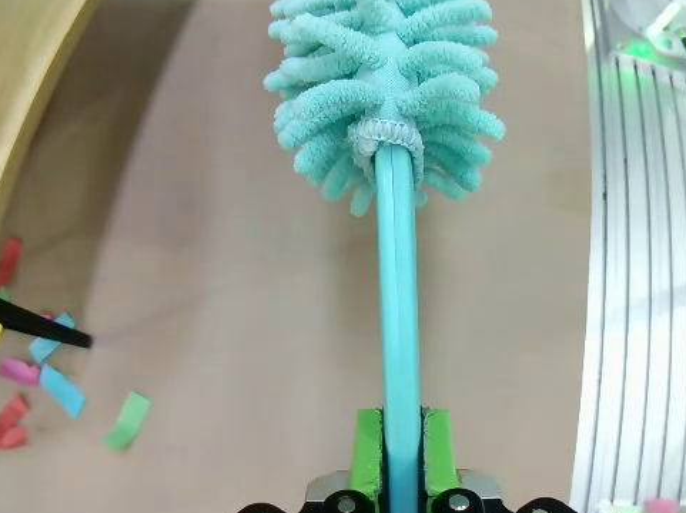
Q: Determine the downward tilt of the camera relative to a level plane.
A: 71°
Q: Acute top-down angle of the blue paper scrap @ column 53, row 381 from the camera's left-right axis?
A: 35°
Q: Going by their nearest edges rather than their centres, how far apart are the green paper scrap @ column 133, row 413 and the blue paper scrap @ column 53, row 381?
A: 3.3 centimeters
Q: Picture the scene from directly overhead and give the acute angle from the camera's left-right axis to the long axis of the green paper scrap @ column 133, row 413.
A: 61°
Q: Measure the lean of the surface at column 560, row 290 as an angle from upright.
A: 90°
